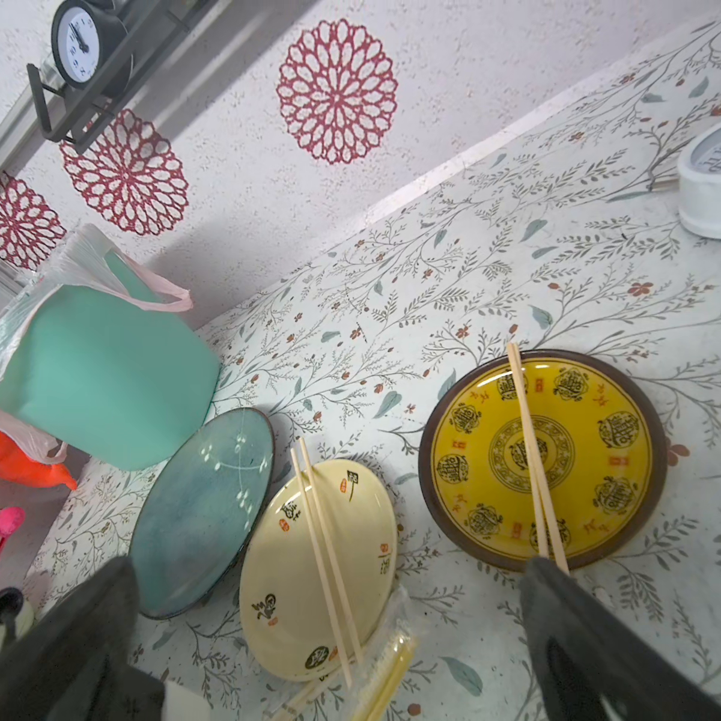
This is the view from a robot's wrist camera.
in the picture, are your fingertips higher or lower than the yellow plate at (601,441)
lower
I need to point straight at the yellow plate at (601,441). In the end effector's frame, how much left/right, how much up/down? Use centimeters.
right by 17.1 centimeters, then down by 7.4 centimeters
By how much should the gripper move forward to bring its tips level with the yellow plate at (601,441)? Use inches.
about 5.7 inches
